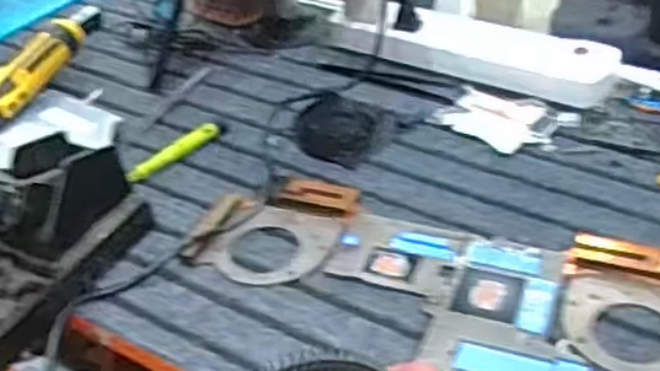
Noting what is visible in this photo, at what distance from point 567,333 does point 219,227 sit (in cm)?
25.1

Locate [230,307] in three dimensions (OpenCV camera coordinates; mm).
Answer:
(-65, 80, 556)

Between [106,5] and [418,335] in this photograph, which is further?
[106,5]

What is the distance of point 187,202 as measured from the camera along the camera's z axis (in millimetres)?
656

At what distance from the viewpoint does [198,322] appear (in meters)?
0.547

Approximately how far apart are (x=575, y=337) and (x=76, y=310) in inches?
12.44

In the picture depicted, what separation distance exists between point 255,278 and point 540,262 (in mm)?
190

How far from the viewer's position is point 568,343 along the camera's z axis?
0.500 meters

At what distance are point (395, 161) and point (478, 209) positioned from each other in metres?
0.087

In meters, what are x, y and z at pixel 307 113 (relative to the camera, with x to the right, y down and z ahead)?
(-0.018, -0.060, 0.716)

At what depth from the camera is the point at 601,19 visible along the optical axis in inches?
30.69

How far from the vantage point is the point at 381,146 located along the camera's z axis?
2.238ft

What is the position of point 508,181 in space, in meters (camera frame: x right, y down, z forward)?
(0.135, -0.003, 0.636)

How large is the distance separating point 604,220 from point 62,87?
0.503 metres

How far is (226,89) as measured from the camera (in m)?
0.776

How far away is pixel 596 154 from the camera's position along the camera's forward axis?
65.2 cm

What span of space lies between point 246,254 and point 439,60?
0.283 m

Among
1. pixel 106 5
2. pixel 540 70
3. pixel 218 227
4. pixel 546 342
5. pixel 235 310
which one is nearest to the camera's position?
pixel 546 342

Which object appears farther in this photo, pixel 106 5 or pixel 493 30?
pixel 106 5

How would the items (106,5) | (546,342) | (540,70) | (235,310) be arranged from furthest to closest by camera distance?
(106,5)
(540,70)
(235,310)
(546,342)

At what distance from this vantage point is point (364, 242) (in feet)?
1.924

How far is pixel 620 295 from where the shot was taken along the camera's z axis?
0.529m

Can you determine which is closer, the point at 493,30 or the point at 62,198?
the point at 62,198
